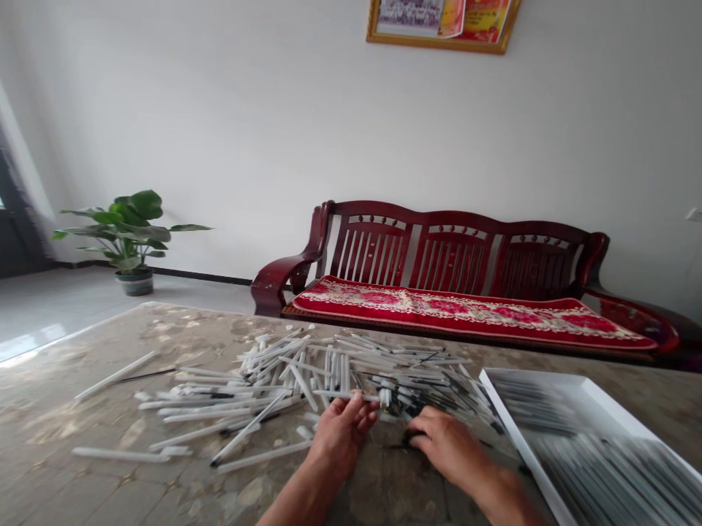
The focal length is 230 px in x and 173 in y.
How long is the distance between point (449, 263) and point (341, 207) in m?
0.797

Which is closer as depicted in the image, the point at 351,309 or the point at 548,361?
the point at 548,361

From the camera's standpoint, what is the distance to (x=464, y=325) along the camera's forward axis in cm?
90.4

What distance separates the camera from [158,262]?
1.726m

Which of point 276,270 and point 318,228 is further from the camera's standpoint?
point 318,228

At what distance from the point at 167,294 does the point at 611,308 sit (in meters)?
2.731

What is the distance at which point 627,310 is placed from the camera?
0.960m

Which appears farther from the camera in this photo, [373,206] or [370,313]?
[373,206]

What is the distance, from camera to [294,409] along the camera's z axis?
424 millimetres

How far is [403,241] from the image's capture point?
1.365 m

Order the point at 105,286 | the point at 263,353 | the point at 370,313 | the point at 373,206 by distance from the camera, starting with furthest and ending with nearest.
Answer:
the point at 105,286 → the point at 373,206 → the point at 370,313 → the point at 263,353

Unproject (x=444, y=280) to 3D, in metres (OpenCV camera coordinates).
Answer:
(0.584, 0.147, 1.364)

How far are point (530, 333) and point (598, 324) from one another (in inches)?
19.25

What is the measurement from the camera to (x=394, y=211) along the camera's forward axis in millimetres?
1350

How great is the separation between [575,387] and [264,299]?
1006 millimetres

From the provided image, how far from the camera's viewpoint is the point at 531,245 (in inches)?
49.73

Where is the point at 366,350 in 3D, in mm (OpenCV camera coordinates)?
(42, 286, 574)

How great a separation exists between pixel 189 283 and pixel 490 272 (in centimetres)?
222.0

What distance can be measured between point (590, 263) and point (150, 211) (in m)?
2.648

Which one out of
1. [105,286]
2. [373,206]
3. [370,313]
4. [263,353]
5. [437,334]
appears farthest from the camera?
[105,286]

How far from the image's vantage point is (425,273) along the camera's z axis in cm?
136.9

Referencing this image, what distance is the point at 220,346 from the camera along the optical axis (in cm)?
58.7

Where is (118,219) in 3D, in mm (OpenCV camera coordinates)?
(-1265, -325, 1457)
